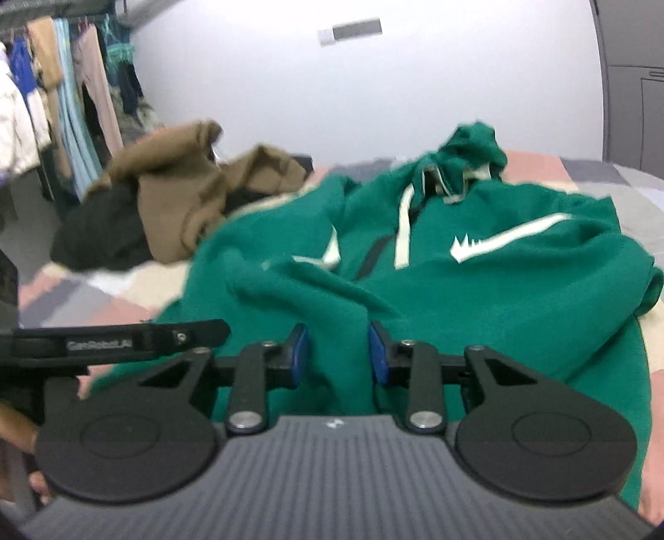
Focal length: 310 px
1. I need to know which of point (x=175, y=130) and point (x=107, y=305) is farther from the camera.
Point (x=175, y=130).
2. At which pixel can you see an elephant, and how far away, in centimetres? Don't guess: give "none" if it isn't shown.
none
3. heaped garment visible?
Yes.
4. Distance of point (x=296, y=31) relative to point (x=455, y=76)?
Roughly 88.2 centimeters.
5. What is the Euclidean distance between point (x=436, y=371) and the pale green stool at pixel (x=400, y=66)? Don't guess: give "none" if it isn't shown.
none
